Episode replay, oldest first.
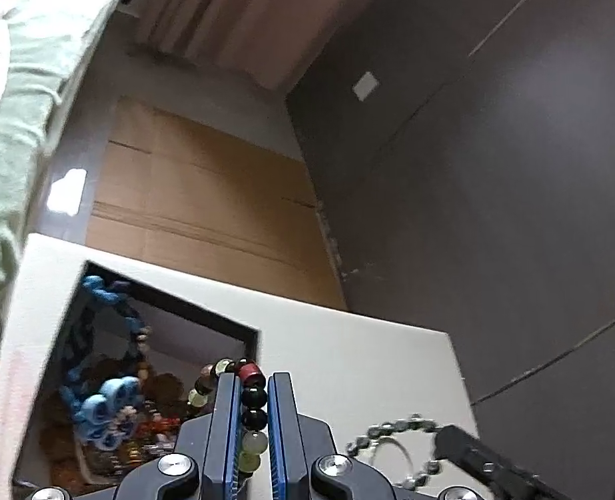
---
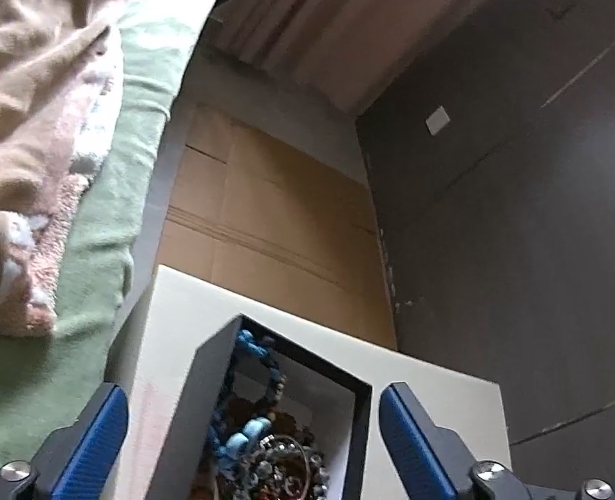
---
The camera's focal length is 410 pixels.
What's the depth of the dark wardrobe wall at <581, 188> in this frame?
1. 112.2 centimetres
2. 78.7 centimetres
2
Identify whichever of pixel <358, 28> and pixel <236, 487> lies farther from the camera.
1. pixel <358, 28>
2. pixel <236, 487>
1
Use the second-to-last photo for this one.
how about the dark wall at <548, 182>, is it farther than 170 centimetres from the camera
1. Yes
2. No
2
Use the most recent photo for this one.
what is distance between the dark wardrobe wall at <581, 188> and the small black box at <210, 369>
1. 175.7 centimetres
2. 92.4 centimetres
2
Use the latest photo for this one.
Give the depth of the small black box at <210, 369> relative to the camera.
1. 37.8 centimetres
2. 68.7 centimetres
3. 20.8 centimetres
3
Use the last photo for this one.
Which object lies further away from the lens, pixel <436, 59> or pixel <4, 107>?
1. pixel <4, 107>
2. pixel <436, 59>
2
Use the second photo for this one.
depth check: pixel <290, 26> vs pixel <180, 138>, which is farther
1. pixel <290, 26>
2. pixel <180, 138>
1
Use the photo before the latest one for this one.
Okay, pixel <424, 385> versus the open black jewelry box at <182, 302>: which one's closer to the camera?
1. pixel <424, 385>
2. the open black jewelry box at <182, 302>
2
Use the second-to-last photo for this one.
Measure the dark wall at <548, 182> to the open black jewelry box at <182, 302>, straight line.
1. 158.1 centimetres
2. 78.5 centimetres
2
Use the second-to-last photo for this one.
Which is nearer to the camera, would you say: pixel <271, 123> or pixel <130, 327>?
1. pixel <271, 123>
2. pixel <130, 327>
2
